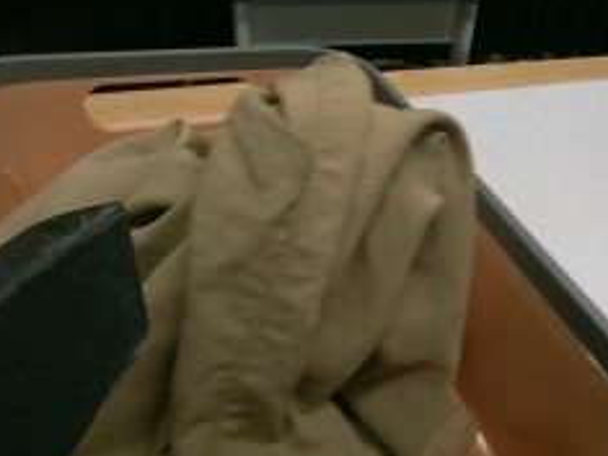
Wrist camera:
[INFO] pixel (x=53, y=133) depth estimate: 28.9 centimetres
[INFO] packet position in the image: No packet visible
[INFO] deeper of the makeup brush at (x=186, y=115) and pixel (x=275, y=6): Not in view
